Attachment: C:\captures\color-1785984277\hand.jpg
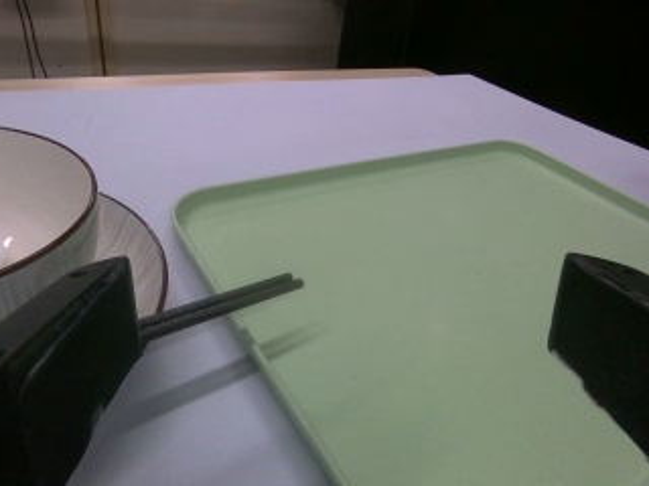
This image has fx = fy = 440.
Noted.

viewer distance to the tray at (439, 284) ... 26.8 centimetres
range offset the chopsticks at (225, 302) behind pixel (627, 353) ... 10.4 centimetres
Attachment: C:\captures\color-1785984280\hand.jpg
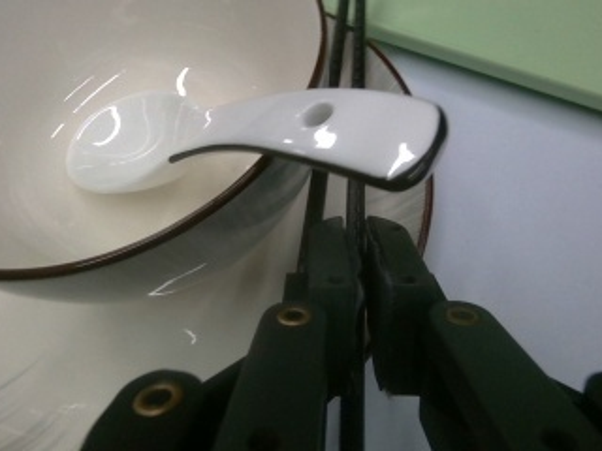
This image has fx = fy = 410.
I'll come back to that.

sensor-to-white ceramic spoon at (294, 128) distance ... 7.1 centimetres
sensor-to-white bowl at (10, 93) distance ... 12.8 centimetres
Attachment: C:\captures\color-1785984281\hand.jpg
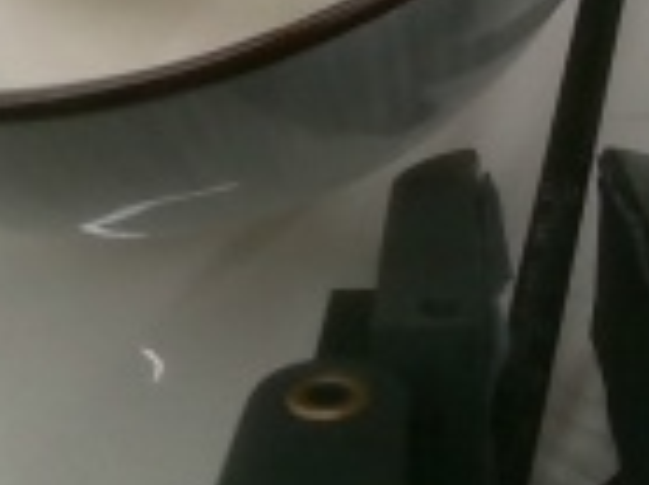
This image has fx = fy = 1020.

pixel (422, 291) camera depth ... 8.0 centimetres
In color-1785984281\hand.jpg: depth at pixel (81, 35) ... 13.7 centimetres
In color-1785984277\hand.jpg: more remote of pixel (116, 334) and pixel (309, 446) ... Pixel (309, 446)
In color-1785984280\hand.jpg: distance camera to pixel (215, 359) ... 13.0 centimetres
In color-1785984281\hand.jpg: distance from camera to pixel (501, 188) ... 13.4 centimetres
